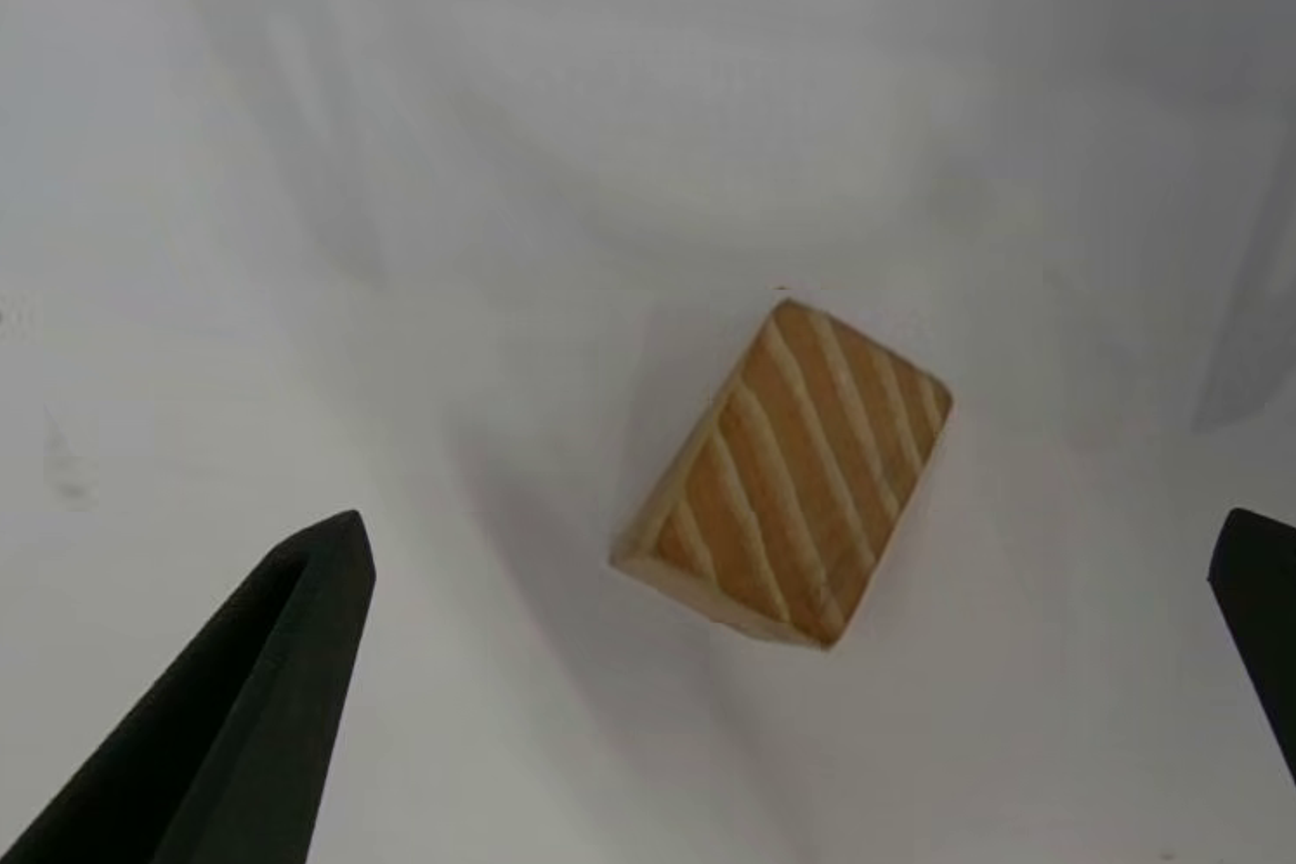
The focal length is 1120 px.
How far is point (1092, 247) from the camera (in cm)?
12.5
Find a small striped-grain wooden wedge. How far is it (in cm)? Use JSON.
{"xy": [759, 531], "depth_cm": 13.6}
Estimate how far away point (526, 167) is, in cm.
13.0
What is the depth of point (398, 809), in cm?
21.4
